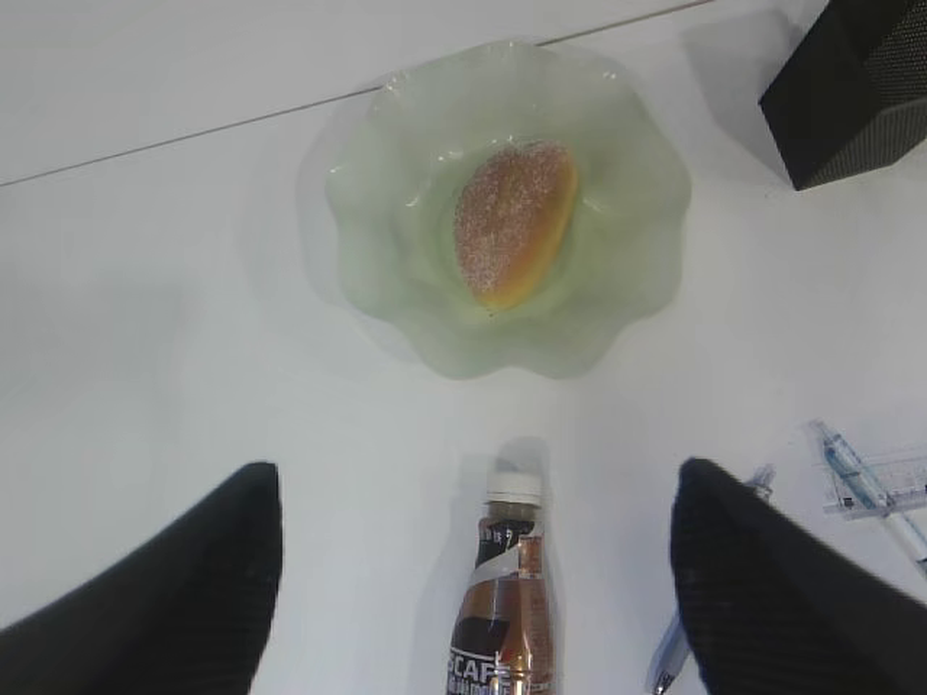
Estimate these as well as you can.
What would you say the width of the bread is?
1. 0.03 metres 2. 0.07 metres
2.
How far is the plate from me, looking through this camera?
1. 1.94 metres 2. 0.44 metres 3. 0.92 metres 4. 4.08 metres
2.
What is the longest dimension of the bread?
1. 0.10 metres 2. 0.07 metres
1.
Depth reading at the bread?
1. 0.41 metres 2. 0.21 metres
1.
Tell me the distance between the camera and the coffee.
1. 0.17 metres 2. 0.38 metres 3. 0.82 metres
2.
